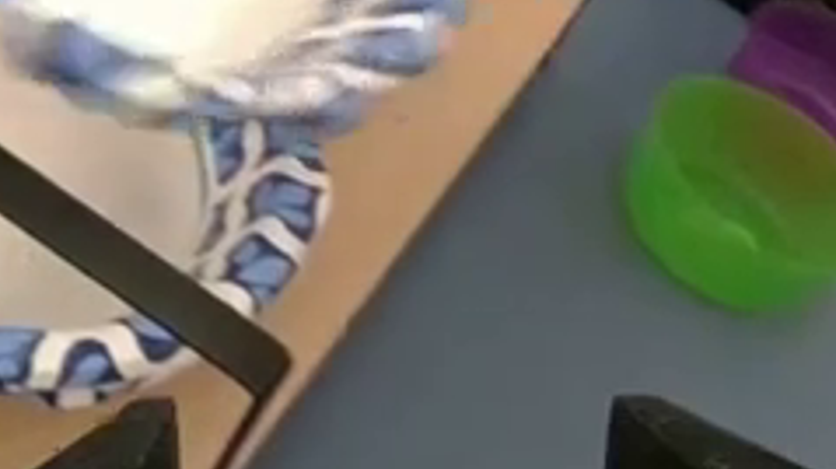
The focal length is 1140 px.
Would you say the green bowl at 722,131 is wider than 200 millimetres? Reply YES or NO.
NO
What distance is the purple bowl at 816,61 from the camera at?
Estimated at 631 millimetres.
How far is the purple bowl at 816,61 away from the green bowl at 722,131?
Approximately 133 millimetres.
